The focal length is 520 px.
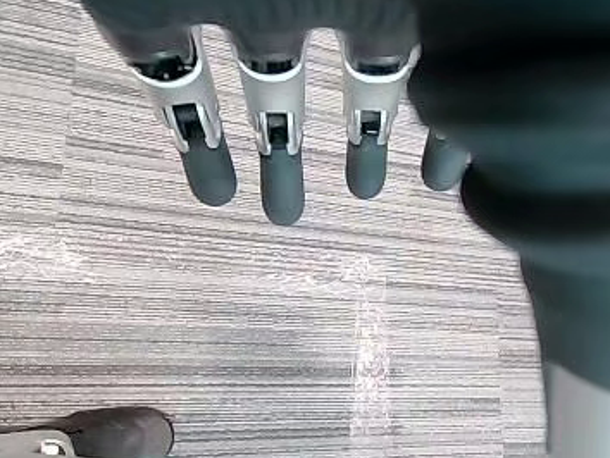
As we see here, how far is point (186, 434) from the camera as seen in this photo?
517 millimetres

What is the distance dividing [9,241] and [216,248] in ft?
0.639

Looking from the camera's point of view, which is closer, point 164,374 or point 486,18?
point 486,18

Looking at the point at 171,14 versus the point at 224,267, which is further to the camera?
the point at 224,267

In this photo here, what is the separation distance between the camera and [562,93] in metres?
0.051

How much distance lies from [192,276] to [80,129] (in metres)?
0.187

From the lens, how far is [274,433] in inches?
21.41

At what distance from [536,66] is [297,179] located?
5.22 inches

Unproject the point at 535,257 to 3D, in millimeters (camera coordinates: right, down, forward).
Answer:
(29, 4, 63)

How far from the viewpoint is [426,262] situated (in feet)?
2.131

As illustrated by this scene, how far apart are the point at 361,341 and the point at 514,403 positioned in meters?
0.231

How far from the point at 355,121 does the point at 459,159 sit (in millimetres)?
34

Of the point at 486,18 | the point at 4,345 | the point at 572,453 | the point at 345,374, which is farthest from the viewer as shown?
the point at 345,374

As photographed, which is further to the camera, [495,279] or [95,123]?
[495,279]

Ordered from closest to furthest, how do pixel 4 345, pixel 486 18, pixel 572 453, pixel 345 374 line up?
pixel 486 18, pixel 572 453, pixel 4 345, pixel 345 374

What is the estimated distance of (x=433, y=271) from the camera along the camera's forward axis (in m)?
0.649

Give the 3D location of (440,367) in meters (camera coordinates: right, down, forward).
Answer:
(0.168, 0.172, 0.623)

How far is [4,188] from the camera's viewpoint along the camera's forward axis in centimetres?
52.4

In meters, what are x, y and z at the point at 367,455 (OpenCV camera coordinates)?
(0.072, 0.259, 0.571)

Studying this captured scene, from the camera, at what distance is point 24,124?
1.783 ft

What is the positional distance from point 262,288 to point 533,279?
0.516 meters

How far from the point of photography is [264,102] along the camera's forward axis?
0.151 meters

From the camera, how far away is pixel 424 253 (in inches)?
25.65
